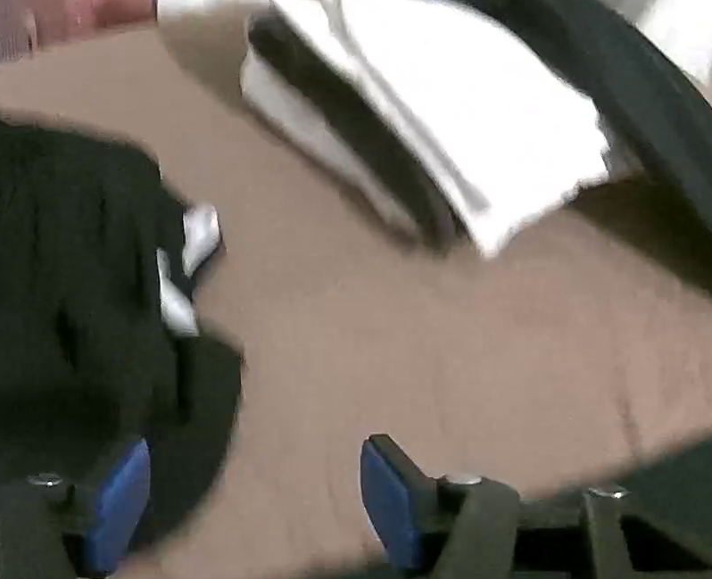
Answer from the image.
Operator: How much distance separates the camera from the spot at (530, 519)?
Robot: The depth is 0.097 meters.
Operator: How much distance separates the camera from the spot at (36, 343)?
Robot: The depth is 0.305 meters.
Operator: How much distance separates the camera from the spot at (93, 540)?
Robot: The depth is 0.090 meters.
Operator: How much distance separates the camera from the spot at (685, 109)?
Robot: The depth is 0.491 meters.
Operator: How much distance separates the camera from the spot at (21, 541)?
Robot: The depth is 0.077 meters.
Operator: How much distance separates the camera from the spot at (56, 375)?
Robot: The depth is 0.299 meters.
